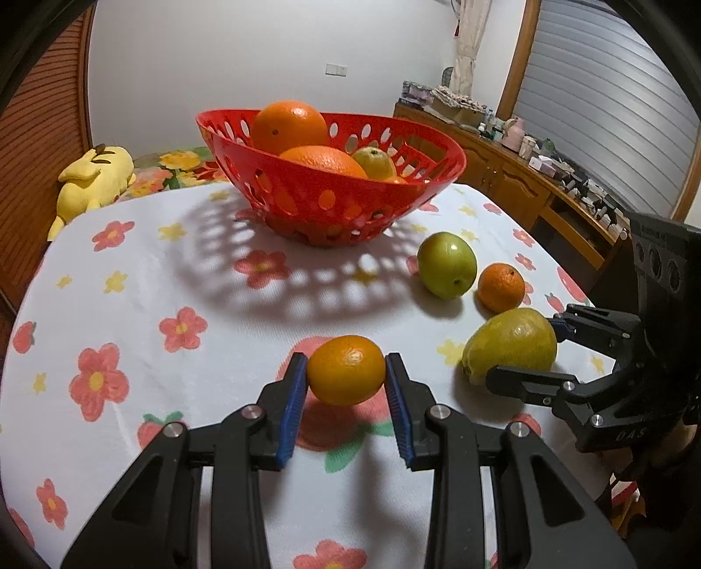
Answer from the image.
Prompt: compared to the cluttered wooden sideboard at (539, 198), is the small green fruit at (446, 259) farther from or closer to the camera?
Response: Closer.

Prompt: In the photo, is the red perforated basket at (310, 206) right or left of the flowered white cloth at (164, 307)?
Response: Right.

Prompt: I'm curious, is the small green fruit at (446, 259) wider than 2.6 centimeters? Return a boolean.
Response: True

Prompt: Seen from the wrist camera, is moving the small green fruit at (446, 259) toward the red perforated basket at (310, 206) a move to the right or to the left?
Response: Left.

Prompt: Should the cluttered wooden sideboard at (539, 198) be slid right or left to be centred horizontally, assuming the camera doesn't move?
Response: Left.

Prompt: is the flowered white cloth at (164, 307) down or up from the cluttered wooden sideboard at (539, 198) in the frame
Response: Down.

